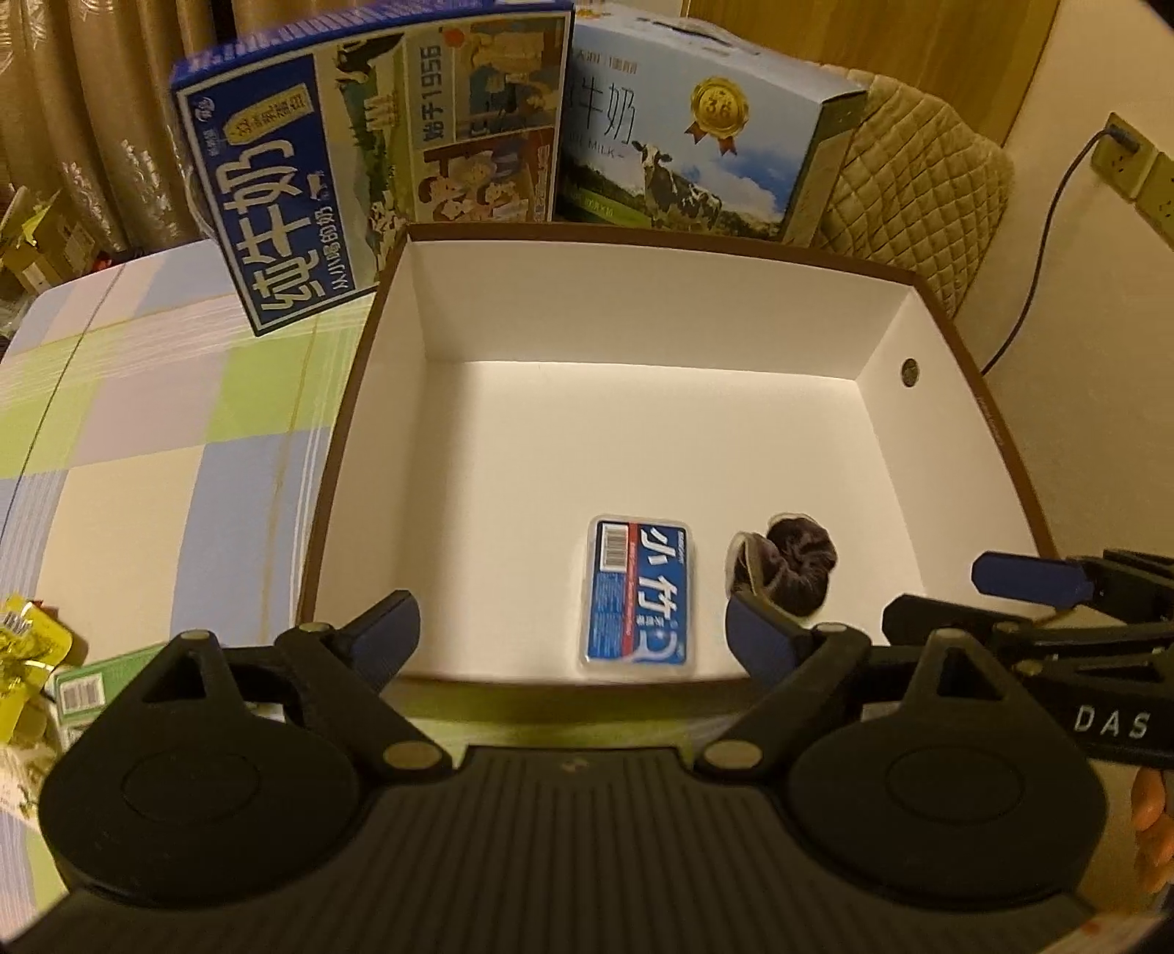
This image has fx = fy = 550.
The blue packet, as compared with the box at (908, 328), is found further to the left in the image.
In this shot, the vertical image direction of the blue packet with respect to the box at (908, 328) is down.
